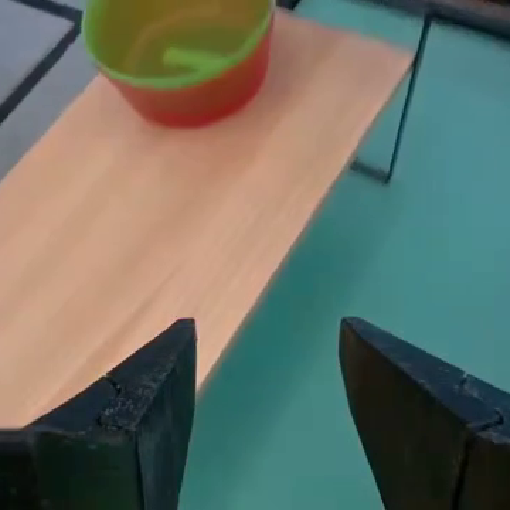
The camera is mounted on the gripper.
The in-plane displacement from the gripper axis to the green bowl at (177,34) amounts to 4.5 centimeters left and 9.4 centimeters up.
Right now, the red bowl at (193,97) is 19.4 centimeters from the gripper tips.
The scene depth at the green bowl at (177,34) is 31.6 centimeters.
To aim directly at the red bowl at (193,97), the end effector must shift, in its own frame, up.
